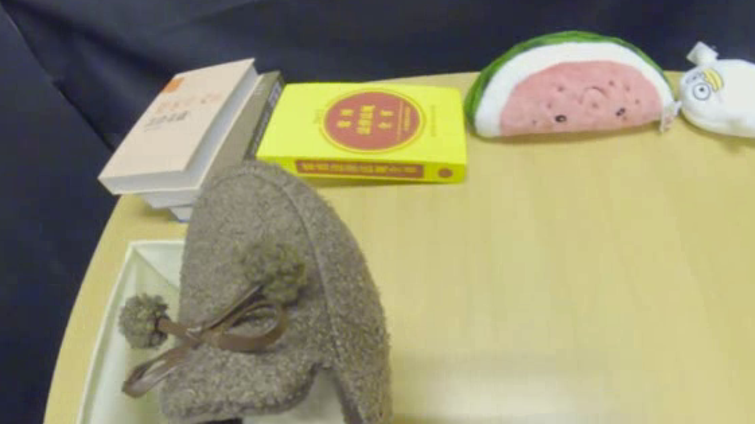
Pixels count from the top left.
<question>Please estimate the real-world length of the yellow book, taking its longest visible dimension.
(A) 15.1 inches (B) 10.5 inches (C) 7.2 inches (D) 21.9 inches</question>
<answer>B</answer>
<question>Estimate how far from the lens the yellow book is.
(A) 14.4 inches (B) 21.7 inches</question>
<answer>B</answer>
